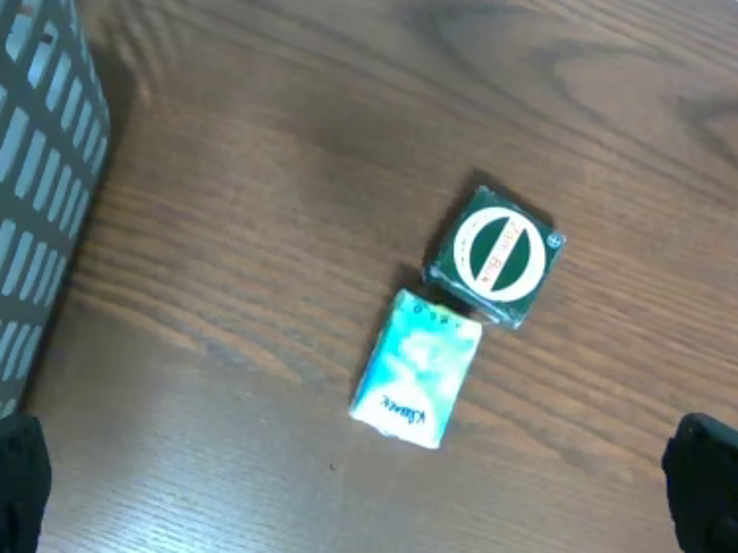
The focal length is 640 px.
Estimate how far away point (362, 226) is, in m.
0.400
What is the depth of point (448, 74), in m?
0.431
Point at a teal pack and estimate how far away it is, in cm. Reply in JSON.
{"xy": [429, 340], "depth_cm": 35.5}
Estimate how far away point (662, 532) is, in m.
0.377
